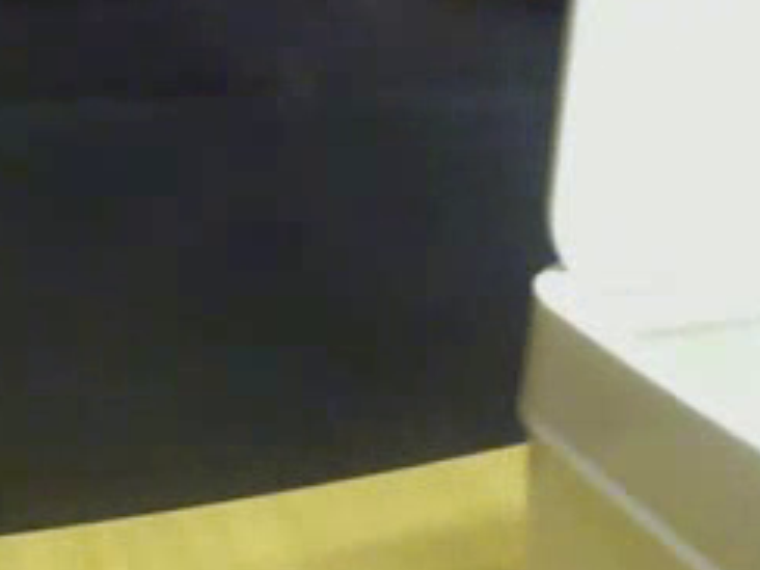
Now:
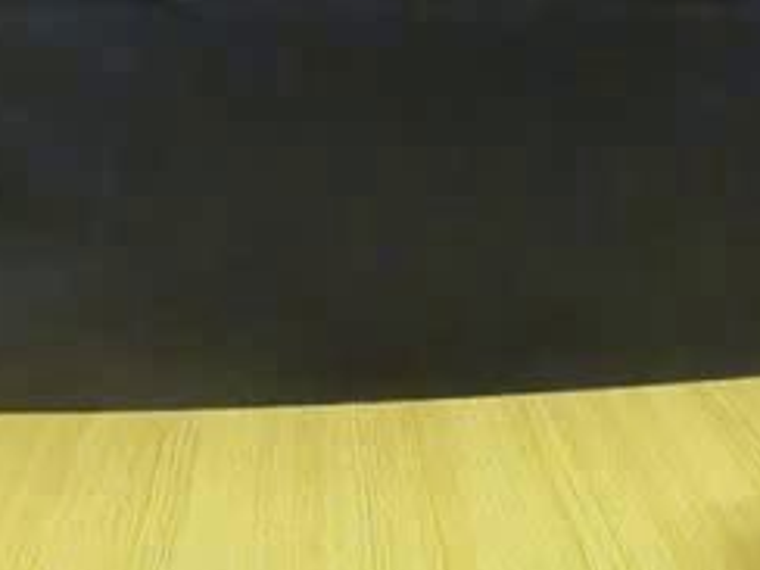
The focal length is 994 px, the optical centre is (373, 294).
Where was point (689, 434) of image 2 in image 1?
[252, 561]
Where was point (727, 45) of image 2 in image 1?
[250, 139]
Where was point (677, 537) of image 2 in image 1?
out of view
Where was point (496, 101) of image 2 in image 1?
out of view
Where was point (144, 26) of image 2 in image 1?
out of view
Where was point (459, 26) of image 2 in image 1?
out of view
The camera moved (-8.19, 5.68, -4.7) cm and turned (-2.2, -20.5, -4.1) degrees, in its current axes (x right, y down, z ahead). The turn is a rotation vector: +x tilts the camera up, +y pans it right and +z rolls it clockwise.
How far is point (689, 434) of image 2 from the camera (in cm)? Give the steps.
Match in image 1: (252, 561)
Lens distortion: too large to triangulate
Estimated depth ≈ 61.4 cm
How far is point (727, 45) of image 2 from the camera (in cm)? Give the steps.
Match in image 1: (250, 139)
Lens distortion: too large to triangulate
Estimated depth ≈ 54.1 cm
